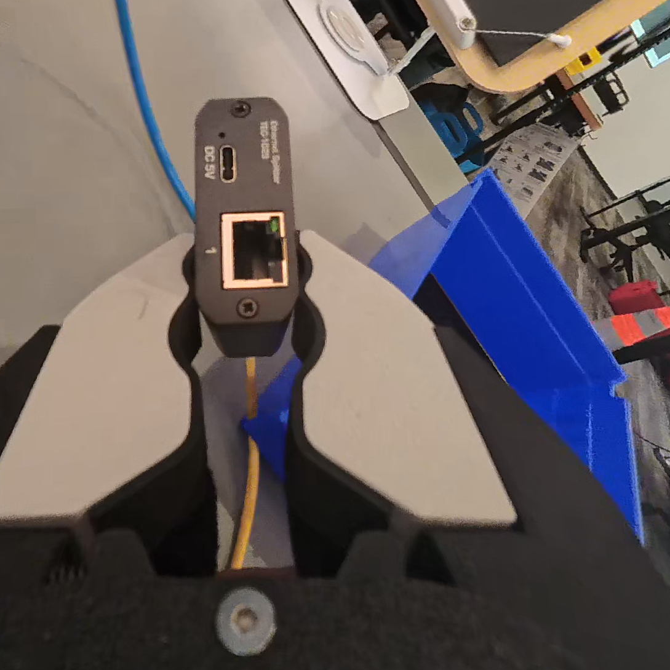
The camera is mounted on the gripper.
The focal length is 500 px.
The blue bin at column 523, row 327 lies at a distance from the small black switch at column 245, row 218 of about 40.5 cm.
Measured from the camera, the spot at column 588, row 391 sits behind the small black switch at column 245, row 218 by 36.6 cm.
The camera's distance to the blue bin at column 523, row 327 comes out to 46.6 cm.
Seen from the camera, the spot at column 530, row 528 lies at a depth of 7.0 cm.
